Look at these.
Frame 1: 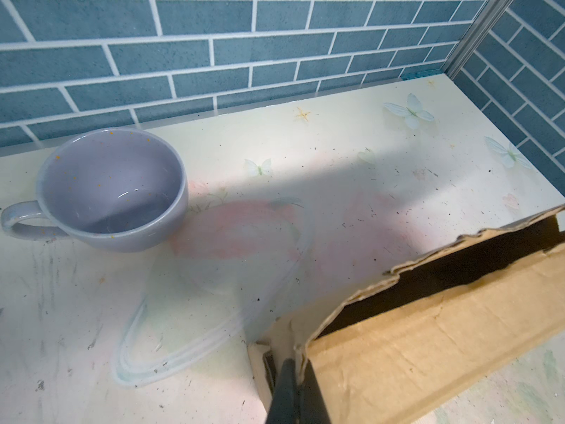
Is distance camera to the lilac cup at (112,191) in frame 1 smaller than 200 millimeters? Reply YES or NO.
NO.
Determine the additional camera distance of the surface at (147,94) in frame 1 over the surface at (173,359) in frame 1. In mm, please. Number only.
140
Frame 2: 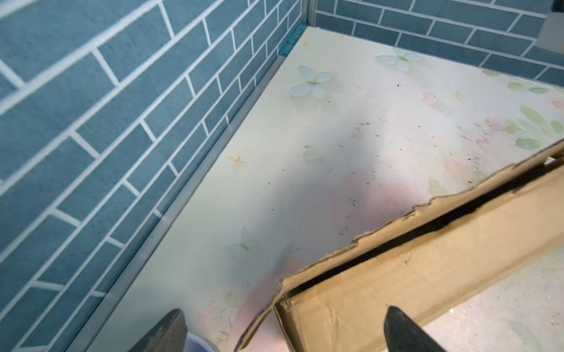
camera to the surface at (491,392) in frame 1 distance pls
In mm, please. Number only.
266
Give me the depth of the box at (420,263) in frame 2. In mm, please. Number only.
154
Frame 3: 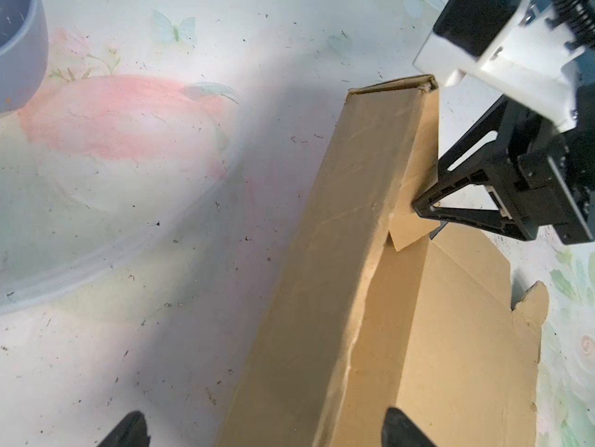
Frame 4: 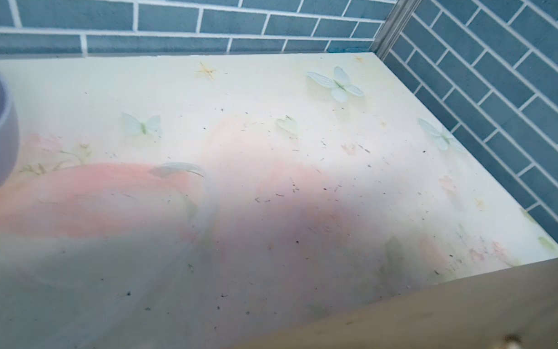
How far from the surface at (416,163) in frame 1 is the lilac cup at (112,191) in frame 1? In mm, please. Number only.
481
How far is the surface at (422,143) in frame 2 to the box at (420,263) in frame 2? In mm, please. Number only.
344
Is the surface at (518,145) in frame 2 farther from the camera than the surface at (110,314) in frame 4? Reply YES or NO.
YES.
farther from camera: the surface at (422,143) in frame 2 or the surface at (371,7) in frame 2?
surface at (371,7) in frame 2
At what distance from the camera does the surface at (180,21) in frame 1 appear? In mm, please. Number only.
324
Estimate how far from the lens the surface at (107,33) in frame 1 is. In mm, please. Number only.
303
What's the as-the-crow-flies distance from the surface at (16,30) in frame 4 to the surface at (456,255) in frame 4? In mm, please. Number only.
607
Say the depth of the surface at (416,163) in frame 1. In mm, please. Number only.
442
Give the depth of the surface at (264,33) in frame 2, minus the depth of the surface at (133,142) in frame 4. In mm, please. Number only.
170
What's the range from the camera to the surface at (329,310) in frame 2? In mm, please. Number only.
141
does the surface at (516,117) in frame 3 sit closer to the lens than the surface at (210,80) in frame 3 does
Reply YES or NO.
YES.
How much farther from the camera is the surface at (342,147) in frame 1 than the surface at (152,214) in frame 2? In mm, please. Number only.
71
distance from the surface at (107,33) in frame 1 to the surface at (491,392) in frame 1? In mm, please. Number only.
613
